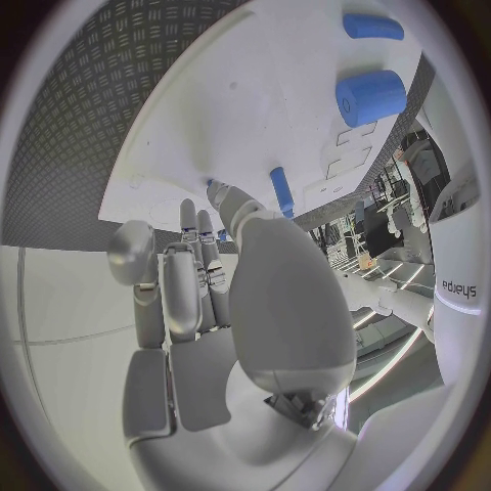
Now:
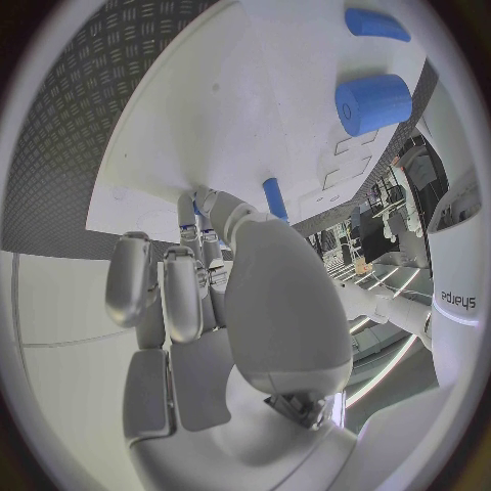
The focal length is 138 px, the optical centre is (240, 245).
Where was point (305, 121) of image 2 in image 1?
[309, 114]
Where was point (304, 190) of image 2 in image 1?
[308, 180]
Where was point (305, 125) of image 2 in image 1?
[309, 118]
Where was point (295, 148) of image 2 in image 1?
[300, 140]
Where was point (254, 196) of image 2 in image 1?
[262, 185]
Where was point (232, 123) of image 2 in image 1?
[245, 116]
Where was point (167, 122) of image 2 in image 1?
[187, 114]
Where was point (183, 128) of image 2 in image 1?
[201, 120]
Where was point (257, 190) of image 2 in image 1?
[265, 179]
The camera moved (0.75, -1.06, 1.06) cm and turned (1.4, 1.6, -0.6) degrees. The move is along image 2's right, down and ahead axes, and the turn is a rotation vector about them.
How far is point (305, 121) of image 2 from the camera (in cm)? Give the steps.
Match in image 1: (309, 114)
Lens distortion: too large to triangulate
Depth by eye ≈ 8.9 cm
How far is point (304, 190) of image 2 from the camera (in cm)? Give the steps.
Match in image 1: (308, 180)
Lens distortion: too large to triangulate
Depth by eye ≈ 19.4 cm
